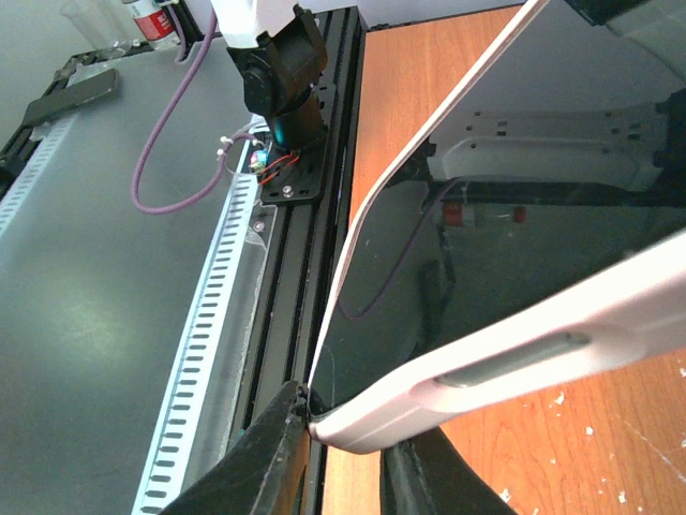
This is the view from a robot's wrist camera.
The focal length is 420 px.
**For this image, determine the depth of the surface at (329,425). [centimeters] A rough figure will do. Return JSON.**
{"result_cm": 7}

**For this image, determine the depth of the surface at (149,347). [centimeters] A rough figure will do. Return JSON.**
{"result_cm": 41}

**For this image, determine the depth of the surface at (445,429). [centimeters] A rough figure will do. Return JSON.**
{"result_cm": 31}

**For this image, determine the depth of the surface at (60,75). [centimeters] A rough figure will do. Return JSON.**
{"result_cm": 79}

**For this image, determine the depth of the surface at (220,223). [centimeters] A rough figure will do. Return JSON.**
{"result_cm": 47}

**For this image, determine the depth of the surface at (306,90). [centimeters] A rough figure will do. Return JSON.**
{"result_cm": 44}

